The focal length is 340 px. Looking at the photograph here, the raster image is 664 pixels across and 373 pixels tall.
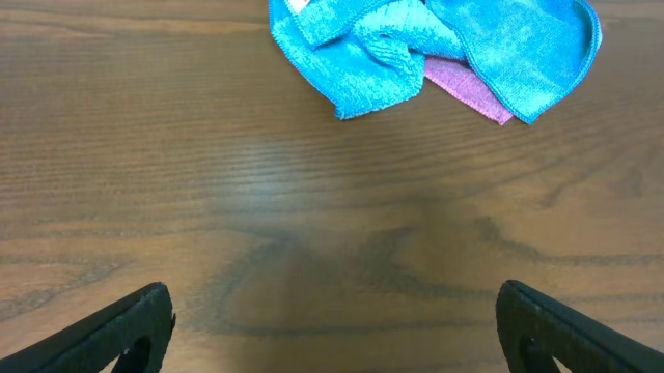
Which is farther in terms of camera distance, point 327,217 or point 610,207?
point 610,207

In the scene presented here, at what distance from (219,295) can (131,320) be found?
0.336ft

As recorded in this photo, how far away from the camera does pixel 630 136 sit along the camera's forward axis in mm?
271

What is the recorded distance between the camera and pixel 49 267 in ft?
0.563

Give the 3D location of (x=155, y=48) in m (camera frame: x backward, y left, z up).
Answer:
(-0.252, 0.131, 0.104)

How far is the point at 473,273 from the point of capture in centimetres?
19.8

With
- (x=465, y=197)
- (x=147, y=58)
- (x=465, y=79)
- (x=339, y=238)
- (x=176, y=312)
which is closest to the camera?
(x=176, y=312)

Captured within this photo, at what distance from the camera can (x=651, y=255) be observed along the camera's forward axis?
0.718 ft

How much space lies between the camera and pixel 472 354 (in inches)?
6.95

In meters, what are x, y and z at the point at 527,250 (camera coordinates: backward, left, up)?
(-0.210, -0.125, -0.041)

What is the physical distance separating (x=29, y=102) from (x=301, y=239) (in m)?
0.199

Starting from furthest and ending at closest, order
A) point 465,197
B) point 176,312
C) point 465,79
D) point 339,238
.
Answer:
point 465,79
point 465,197
point 339,238
point 176,312

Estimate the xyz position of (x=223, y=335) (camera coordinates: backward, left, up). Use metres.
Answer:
(-0.167, 0.052, -0.075)

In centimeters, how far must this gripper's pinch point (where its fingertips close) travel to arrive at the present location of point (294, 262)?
9.6

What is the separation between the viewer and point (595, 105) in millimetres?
285

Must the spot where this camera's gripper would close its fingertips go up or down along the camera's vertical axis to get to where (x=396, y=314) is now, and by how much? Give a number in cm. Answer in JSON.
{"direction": "down", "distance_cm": 3.5}

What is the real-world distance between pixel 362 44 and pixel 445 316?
197 mm

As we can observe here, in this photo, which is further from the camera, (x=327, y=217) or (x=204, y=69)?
(x=204, y=69)

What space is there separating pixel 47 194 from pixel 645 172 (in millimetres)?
407

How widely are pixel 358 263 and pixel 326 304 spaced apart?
0.029 meters

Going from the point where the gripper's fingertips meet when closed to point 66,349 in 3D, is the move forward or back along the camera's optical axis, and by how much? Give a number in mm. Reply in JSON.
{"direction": "back", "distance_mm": 35}

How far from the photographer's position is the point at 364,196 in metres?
0.214

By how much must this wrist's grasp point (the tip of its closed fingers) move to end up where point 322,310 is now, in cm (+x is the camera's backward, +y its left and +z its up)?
(-8.3, 0.3, -3.2)

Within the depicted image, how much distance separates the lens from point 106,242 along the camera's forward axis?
0.593 ft

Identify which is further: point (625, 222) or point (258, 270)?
point (625, 222)

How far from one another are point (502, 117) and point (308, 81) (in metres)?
0.152

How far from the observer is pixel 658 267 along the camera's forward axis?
0.706ft
